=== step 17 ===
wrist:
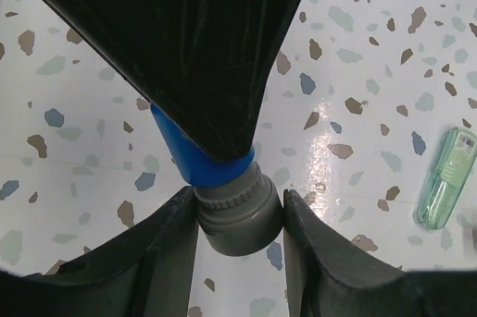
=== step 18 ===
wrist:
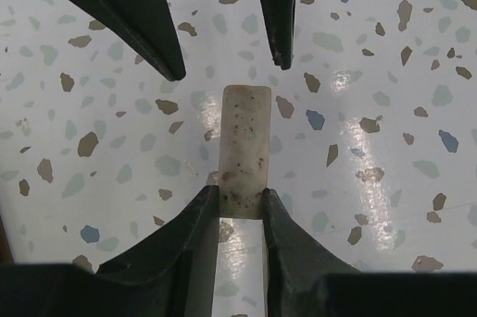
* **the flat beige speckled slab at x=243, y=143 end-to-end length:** 0.055 metres
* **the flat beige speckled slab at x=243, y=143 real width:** 0.020 metres
